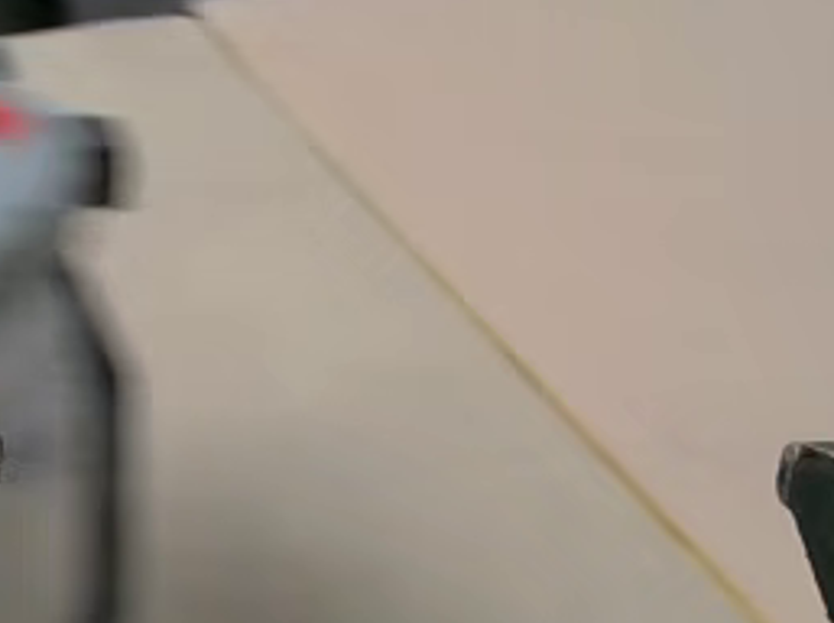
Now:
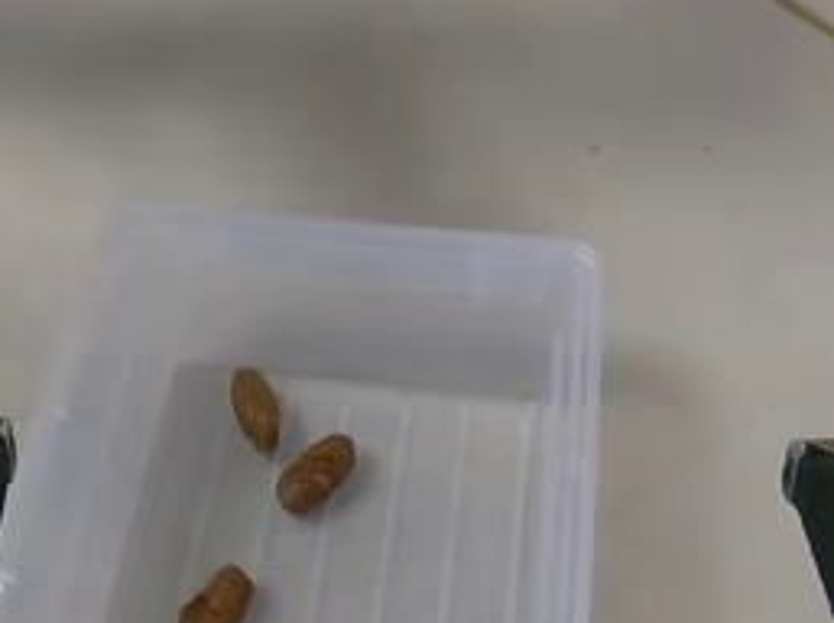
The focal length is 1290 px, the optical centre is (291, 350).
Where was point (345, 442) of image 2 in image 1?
out of view
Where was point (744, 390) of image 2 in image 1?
out of view
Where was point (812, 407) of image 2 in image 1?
out of view
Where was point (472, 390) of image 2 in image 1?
out of view
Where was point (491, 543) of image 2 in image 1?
out of view
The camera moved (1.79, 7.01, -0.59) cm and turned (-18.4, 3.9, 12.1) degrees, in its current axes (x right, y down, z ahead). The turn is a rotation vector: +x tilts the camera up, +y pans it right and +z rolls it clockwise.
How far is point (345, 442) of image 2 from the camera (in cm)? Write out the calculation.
Match in image 1: out of view, so can't triangulate
Estimated depth ≈ 27.9 cm
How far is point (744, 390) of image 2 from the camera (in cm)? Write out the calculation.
Match in image 1: out of view, so can't triangulate
Estimated depth ≈ 28.5 cm
